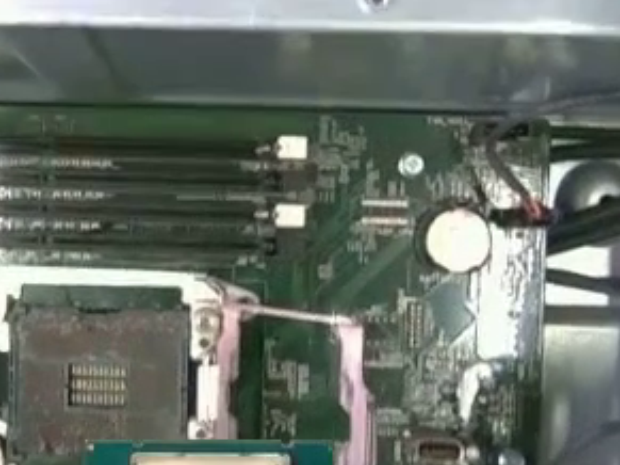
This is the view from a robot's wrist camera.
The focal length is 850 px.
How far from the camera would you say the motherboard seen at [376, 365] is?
281 mm

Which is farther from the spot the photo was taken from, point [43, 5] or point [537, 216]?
Point [537, 216]

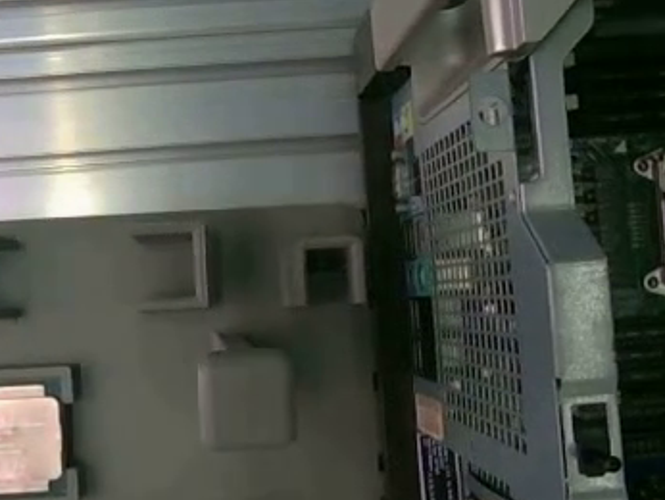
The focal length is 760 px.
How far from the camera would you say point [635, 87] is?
388 mm

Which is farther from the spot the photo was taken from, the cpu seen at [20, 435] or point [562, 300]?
The cpu seen at [20, 435]

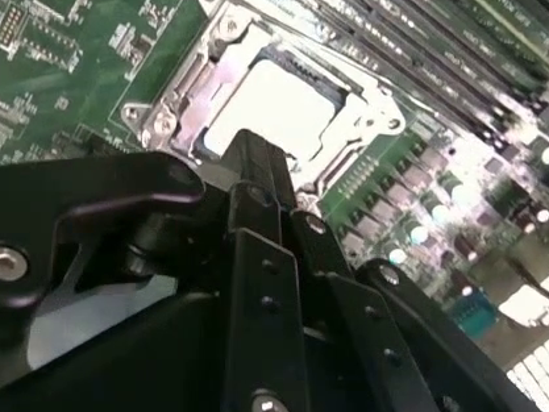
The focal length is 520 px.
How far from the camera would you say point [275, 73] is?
200 mm

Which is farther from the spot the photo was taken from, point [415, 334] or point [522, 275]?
Point [522, 275]

